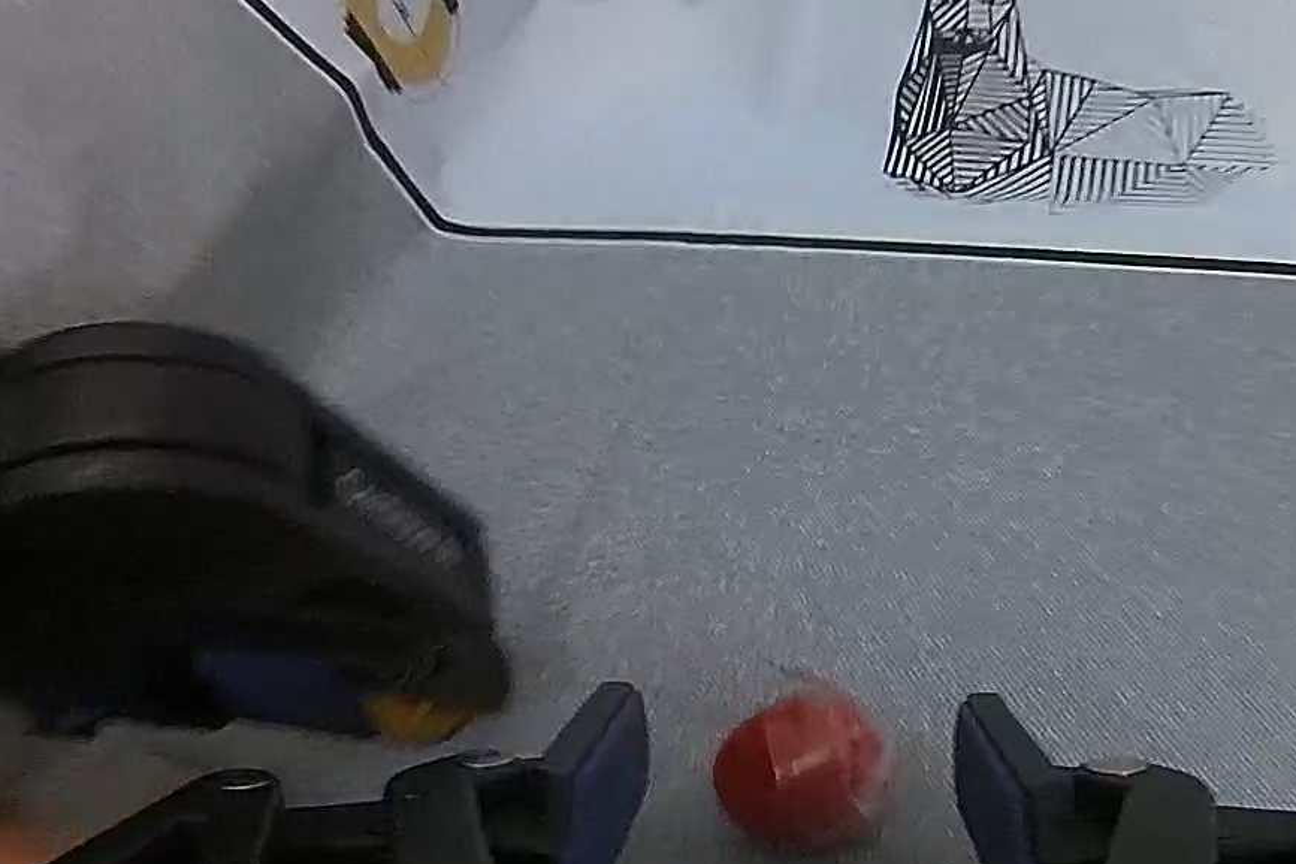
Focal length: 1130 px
Question: Compared with panning right, does panning the camera left carry less or more chance of the yellow fruit located at 405,718 blocking the middle of the view? Format: JSON
Answer: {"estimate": "more"}

Question: Using only one horizontal arrow key, which one, right or left, walks a crosshair from the small red fruit located at 806,763 onto the yellow fruit located at 405,718? Format: JSON
Answer: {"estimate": "left"}

